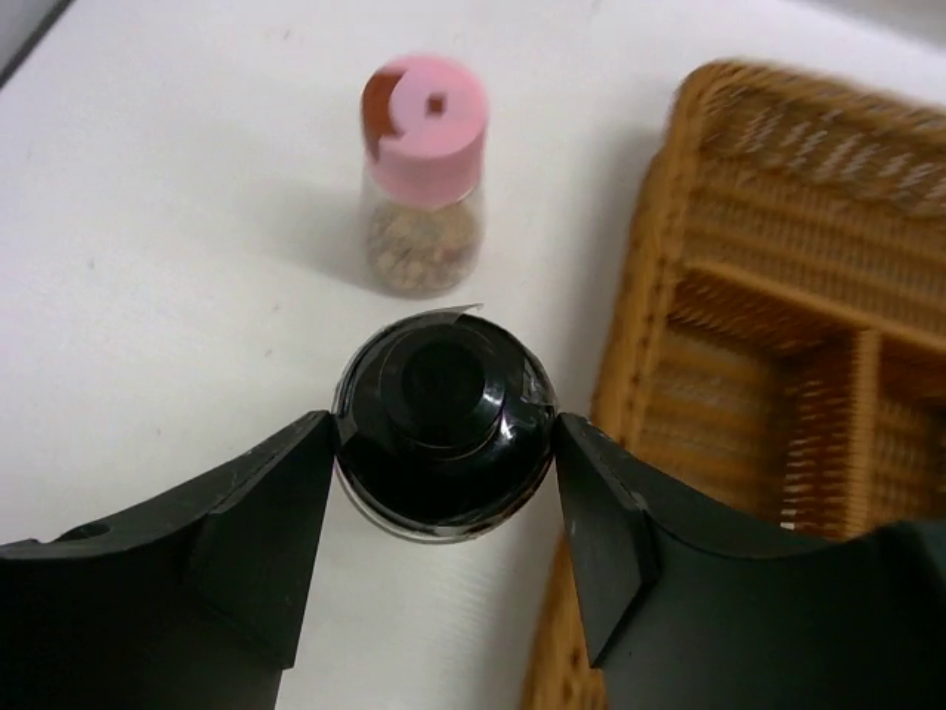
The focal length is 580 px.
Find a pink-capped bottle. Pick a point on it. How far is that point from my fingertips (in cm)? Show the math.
Where the fingertips would meet: at (443, 427), depth ≈ 14.9 cm
Pink-capped bottle: at (424, 111), depth ≈ 20.9 cm
Ahead = object depth − fingertip depth = 20.9 − 14.9 = 6.0 cm
Right of the fingertips ≈ -0.9 cm
Down from the fingertips ≈ -10.8 cm
Distance = √(ahead² + right² + down²) = √(6.0² + (-0.9)² + (-10.8)²) = 12.4 cm
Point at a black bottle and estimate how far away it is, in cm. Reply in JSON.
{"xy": [445, 403], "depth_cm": 13.4}
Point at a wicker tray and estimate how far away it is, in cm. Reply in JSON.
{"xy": [773, 370], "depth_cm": 29.4}
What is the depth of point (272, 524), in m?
0.102
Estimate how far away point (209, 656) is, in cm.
7.7
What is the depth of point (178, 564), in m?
0.069
